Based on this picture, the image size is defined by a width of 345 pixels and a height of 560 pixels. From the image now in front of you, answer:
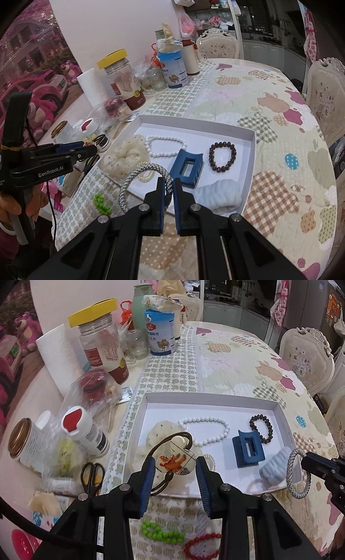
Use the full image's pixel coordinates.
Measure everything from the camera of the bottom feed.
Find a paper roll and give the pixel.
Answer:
(58, 359)

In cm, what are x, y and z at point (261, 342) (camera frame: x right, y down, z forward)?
(50.2, -44.7, 59.9)

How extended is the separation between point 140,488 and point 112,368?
352mm

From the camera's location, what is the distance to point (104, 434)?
0.869 feet

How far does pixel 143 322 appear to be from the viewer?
0.449 metres

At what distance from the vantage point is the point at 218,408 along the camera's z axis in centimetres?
31.8

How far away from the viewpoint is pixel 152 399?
1.081 ft

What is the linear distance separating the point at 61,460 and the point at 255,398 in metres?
0.442

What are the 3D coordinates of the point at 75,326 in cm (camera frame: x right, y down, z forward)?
(-23.4, -22.8, 22.2)

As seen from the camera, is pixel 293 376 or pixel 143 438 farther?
pixel 293 376

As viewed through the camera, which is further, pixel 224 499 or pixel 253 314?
pixel 253 314

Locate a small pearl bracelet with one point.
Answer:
(211,461)

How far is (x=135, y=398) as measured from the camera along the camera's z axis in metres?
0.354

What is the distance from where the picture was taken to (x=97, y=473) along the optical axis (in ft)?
0.782

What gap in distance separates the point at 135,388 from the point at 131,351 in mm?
194

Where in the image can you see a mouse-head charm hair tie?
(176,461)

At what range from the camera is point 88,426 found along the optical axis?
205 mm

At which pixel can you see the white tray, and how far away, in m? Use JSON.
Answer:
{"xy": [211, 398], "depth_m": 0.312}

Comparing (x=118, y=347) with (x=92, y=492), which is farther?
(x=118, y=347)

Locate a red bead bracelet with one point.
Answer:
[202, 547]

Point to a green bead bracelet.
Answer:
[161,533]

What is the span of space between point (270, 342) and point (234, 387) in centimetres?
207.0

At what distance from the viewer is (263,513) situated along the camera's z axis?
0.050 meters
